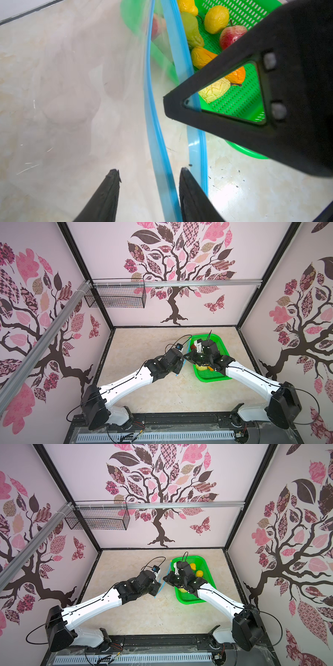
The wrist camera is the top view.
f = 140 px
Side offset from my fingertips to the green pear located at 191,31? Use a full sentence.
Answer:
Measured sideways from the fingers, the position of the green pear located at 191,31 is 3.9 inches right.
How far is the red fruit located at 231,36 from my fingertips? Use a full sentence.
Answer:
The red fruit located at 231,36 lies roughly 13.2 inches from the fingertips.
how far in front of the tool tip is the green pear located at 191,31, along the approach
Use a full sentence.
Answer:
The fingertips would draw even with the green pear located at 191,31 after a forward move of 10.7 inches.
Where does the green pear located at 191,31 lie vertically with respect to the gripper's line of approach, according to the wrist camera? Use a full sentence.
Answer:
In the wrist view, the vertical jog that puts the tool tip in line with the green pear located at 191,31 is 2.7 inches up.
